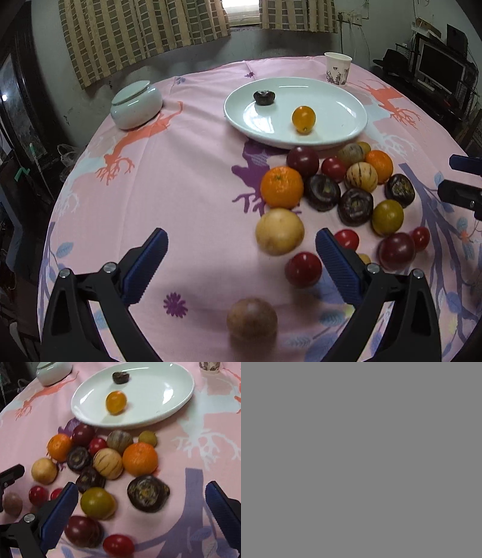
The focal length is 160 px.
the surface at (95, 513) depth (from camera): 175 millimeters
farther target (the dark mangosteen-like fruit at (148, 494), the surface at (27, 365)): the surface at (27, 365)
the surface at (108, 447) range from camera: 234 millimeters
